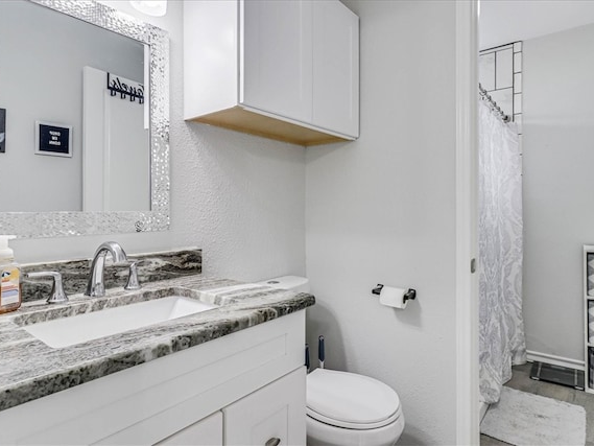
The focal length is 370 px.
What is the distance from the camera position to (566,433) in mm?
1826

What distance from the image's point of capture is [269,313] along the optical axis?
0.91 meters

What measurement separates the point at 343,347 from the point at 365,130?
1050mm

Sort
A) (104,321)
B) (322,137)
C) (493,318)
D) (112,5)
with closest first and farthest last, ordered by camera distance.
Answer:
(104,321)
(112,5)
(322,137)
(493,318)

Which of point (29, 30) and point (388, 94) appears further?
point (388, 94)

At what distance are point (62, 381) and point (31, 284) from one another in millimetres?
537

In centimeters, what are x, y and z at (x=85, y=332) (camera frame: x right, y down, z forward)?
(-53, 27, 93)

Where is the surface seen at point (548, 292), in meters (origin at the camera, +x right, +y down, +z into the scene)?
(1.85, 0.51, 2.69)

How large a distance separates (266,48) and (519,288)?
2.39 meters

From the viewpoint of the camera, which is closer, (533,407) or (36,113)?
(36,113)

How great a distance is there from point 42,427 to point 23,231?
61 cm

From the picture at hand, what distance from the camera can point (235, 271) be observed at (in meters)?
1.55

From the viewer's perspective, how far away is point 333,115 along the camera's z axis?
157 cm

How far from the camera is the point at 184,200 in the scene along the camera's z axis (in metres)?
1.35

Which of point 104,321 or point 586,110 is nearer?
point 104,321

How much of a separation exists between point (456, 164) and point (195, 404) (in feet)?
4.08

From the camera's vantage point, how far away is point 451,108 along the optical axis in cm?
147

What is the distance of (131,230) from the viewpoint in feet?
3.95

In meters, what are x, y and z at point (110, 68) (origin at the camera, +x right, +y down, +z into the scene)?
(-0.59, -0.49, 1.17)

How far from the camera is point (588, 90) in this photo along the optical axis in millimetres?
2517

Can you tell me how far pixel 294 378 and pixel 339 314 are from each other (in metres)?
0.84

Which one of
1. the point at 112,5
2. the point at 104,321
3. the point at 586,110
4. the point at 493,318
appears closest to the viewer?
the point at 104,321

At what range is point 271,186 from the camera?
67.4 inches
